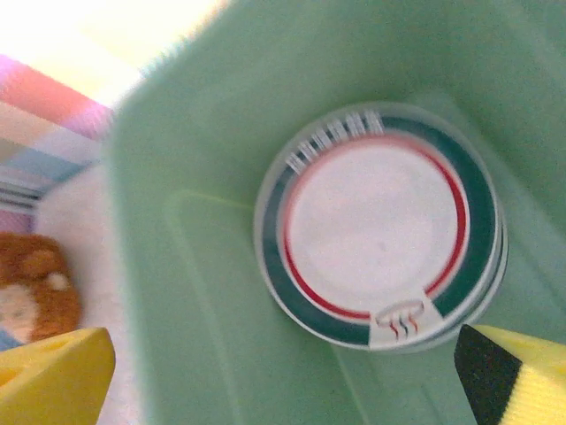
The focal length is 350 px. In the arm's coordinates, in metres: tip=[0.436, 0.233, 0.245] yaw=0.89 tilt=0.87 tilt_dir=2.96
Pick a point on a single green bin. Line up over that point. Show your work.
Single green bin: at (177, 266)
Going straight down, the gripper lands at: (411, 322)
Error right in the picture ≈ -0.127 m
Error up in the picture ≈ 0.039 m
Picture right, in the arm's axes = (cos(yaw), sin(yaw)) = (cos(0.89), sin(0.89)) = (0.629, 0.777)
Picture up, in the arm's axes = (-sin(yaw), cos(yaw)) = (-0.777, 0.629)
Move = error right · picture right + error up · picture up = -0.127 · (0.629, 0.777) + 0.039 · (-0.777, 0.629) = (-0.110, -0.074) m
New position = tip + move = (0.436, 0.233) + (-0.110, -0.074) = (0.326, 0.159) m
Length of the move = √((-0.110)² + (-0.074)²) = 0.133 m
Lined up before moving (within 0.02 m)? 0.133 ≥ 0.02, so no
